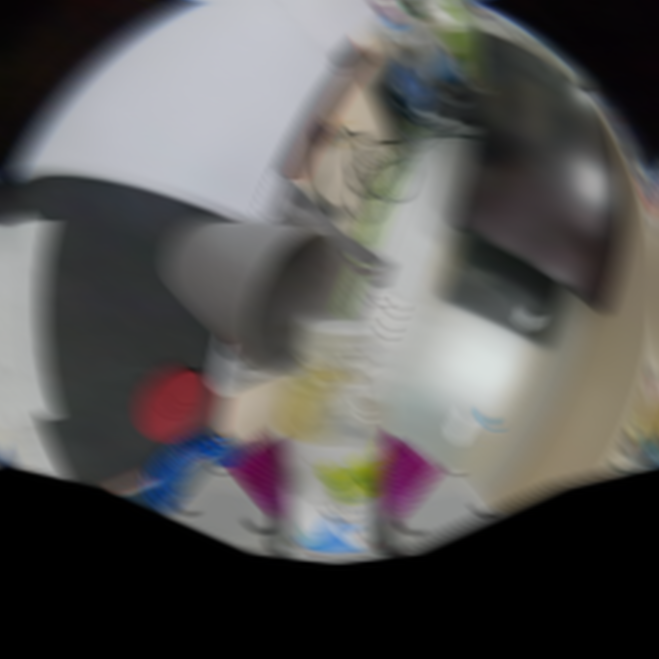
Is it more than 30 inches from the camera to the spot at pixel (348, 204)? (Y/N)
N

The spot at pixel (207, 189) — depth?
about 5.8 inches

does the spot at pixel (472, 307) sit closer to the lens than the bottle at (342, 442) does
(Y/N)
N

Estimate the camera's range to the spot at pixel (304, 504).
about 4.1 inches

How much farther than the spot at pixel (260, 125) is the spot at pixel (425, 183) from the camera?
about 9.2 inches

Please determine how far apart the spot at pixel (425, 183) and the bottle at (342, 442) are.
about 17.8 inches

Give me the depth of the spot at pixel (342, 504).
about 4.0 inches

